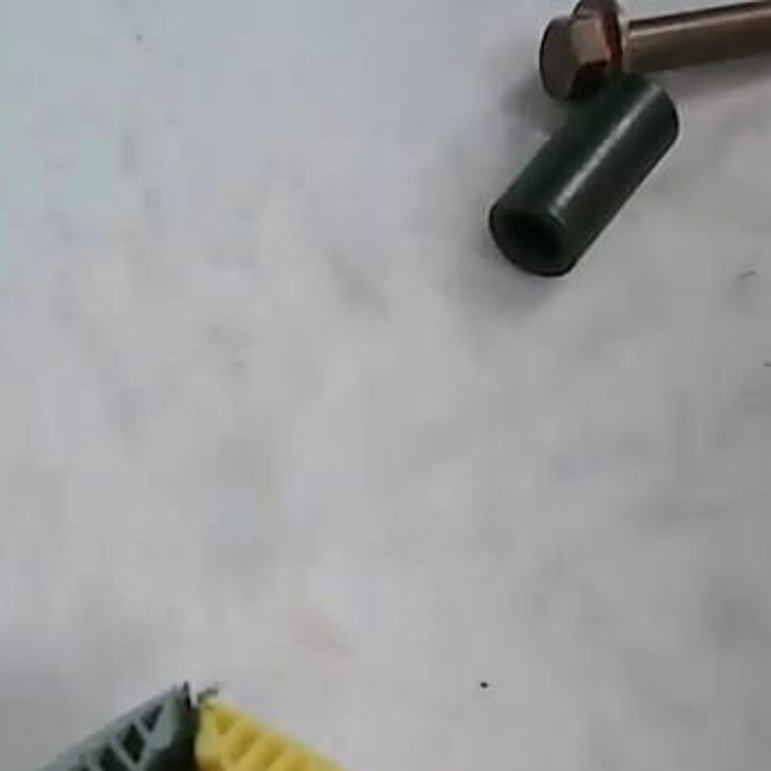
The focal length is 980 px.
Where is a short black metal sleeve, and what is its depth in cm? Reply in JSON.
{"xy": [614, 136], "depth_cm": 17.0}
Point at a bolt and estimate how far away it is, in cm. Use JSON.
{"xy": [590, 44], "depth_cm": 17.9}
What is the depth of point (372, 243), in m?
0.183
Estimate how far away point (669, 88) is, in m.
0.192
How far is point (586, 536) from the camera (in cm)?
16.4
